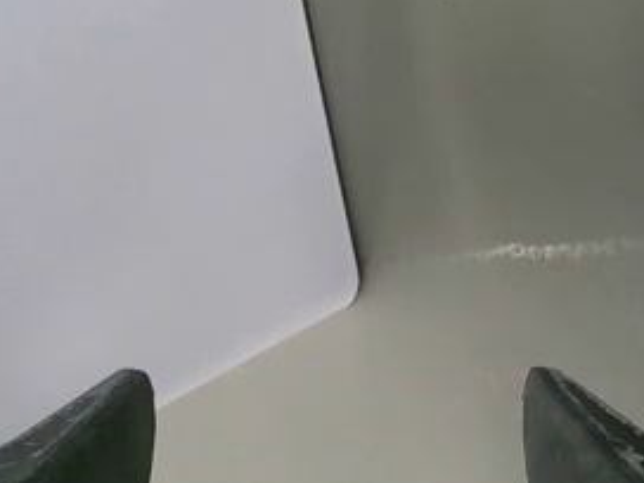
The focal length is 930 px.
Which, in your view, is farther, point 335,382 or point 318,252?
point 335,382

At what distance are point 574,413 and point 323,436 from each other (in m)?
0.139

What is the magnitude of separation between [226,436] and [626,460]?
192 mm

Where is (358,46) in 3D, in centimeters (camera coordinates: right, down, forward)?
(0.8, -4.3, 20.6)

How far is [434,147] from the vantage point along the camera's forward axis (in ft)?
0.656

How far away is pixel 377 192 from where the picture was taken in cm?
21.4

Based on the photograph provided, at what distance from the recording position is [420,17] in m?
0.193

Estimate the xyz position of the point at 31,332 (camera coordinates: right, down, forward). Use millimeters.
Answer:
(-48, 15, 155)

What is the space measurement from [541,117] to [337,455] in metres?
0.113

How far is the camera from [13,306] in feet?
0.499

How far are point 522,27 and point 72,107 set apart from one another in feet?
0.280

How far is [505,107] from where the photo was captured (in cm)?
18.6

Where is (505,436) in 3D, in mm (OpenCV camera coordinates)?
(42, 44, 208)

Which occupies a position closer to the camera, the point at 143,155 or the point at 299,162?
the point at 143,155

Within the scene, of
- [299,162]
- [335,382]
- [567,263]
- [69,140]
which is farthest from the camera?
[335,382]

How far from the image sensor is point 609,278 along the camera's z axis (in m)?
0.180

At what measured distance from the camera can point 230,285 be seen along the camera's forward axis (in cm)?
19.0

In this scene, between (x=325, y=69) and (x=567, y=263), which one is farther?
(x=325, y=69)

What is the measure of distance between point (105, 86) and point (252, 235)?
1.76 inches

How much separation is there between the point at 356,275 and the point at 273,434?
66 millimetres

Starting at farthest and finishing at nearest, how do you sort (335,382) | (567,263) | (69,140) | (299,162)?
1. (335,382)
2. (299,162)
3. (567,263)
4. (69,140)

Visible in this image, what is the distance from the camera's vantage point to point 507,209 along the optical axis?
0.629 ft

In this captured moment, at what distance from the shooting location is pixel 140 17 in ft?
0.573
